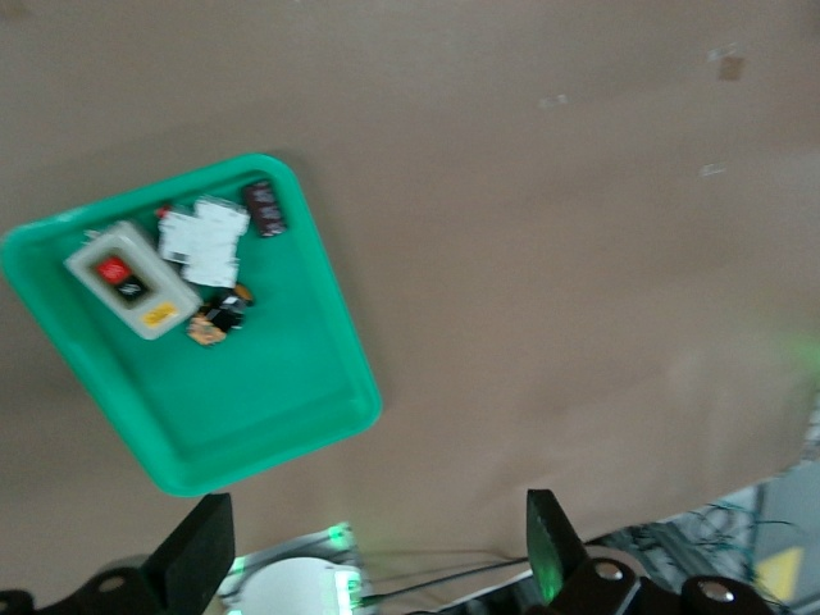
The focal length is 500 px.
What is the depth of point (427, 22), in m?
0.459
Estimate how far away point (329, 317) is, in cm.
54.4
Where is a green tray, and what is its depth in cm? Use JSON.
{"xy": [206, 417], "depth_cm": 56.1}
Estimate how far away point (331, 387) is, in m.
0.587
